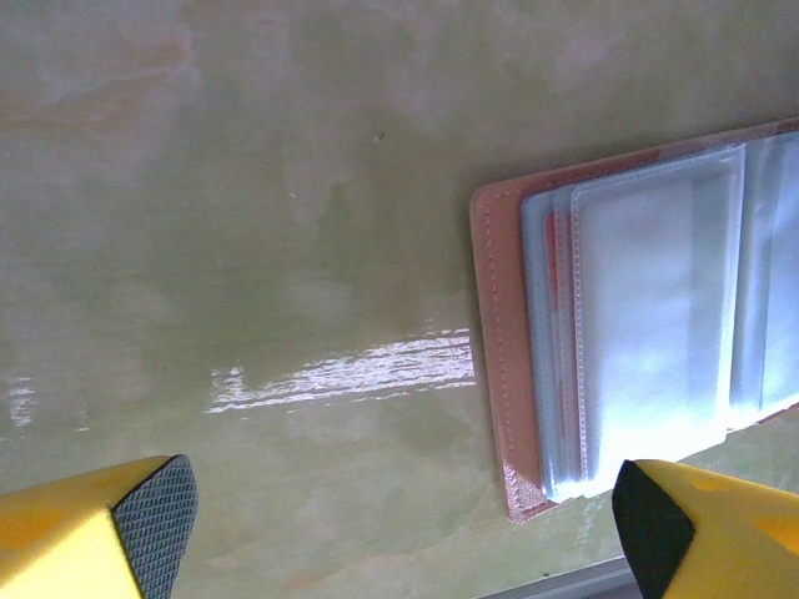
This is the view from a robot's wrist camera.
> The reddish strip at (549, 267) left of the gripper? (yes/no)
No
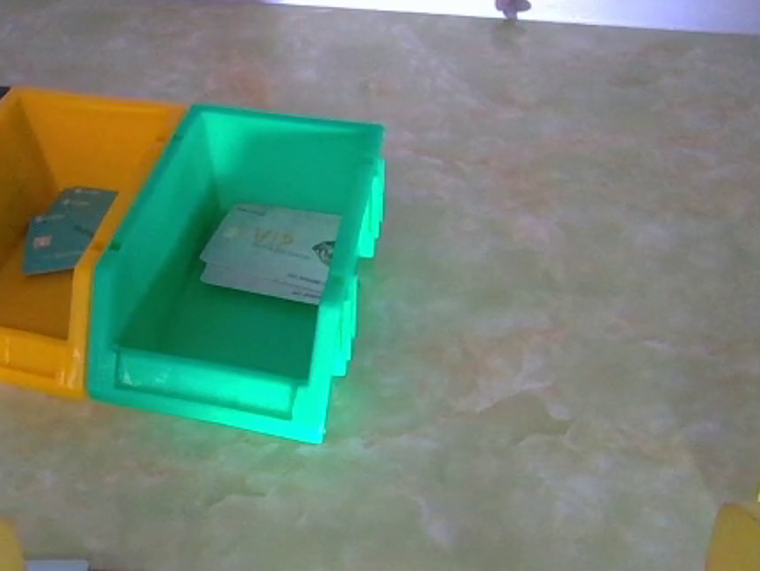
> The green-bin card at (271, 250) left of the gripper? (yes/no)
Yes
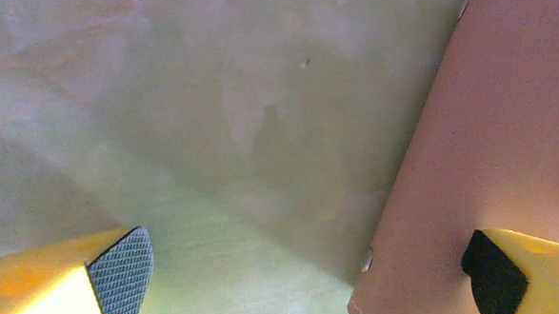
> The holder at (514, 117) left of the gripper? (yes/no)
No
